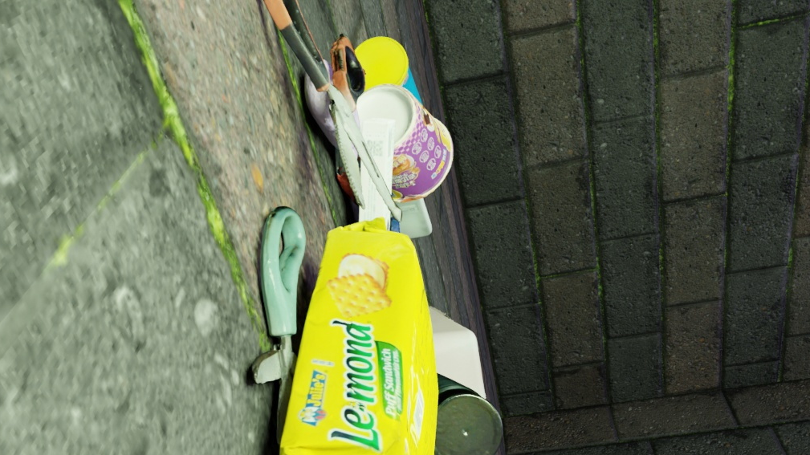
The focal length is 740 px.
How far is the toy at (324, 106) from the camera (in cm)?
65.3
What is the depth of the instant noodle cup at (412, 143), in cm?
81.4
